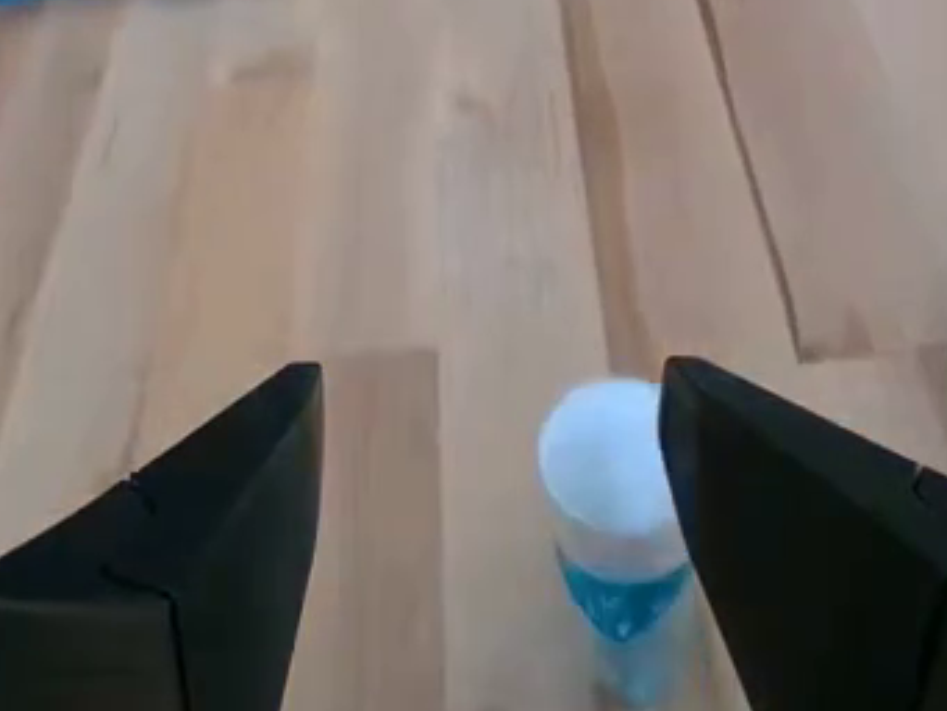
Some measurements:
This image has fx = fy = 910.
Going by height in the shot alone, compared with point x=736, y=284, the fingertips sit lower.
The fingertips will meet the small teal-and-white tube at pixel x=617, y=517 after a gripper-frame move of 17 mm to the right, 25 mm down and 12 mm forward.
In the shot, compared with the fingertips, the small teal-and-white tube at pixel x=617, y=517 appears lower.
